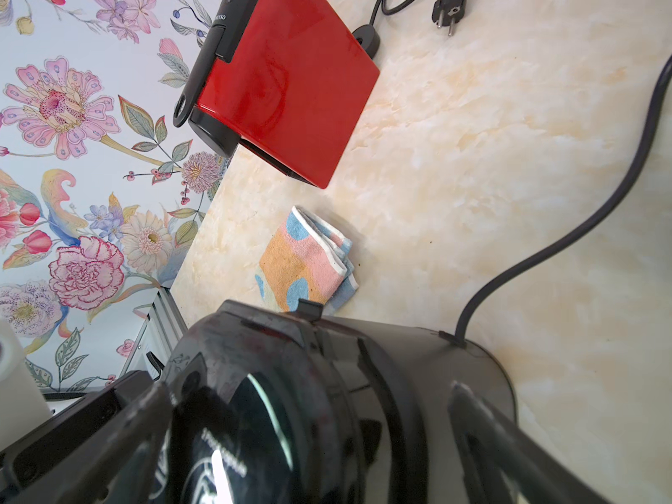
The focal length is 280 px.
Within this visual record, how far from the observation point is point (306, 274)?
34.8 cm

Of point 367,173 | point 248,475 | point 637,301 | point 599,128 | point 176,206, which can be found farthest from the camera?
point 176,206

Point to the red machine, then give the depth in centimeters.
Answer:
(290,95), 33.4 centimeters

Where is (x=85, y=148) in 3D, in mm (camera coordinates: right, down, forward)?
(-474, -181, 482)

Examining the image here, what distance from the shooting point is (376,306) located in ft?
1.060

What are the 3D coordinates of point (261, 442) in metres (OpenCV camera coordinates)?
(-0.020, 0.046, 0.073)

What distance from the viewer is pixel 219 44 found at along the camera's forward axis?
0.281 m

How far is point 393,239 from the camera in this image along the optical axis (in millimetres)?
331

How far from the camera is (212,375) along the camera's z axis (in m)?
0.091

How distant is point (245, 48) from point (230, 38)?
0.054ft

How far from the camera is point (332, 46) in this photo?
1.138 ft

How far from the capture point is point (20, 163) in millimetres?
430

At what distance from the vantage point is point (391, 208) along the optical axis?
0.342 metres

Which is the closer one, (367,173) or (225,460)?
(225,460)

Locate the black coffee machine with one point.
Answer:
(353, 370)

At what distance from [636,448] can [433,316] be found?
5.49 inches

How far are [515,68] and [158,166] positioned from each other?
635 mm

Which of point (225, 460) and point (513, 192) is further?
point (513, 192)

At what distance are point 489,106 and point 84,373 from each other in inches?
36.39
